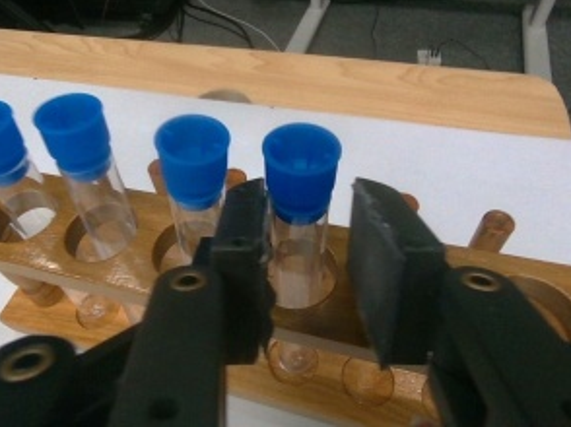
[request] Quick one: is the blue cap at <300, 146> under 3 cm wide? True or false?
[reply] true
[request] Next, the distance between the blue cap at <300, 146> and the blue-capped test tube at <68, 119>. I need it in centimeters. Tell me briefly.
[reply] Around 6.1 cm, point to point.
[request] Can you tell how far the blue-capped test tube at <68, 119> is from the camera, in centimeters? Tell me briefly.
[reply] About 10.5 cm from the camera.
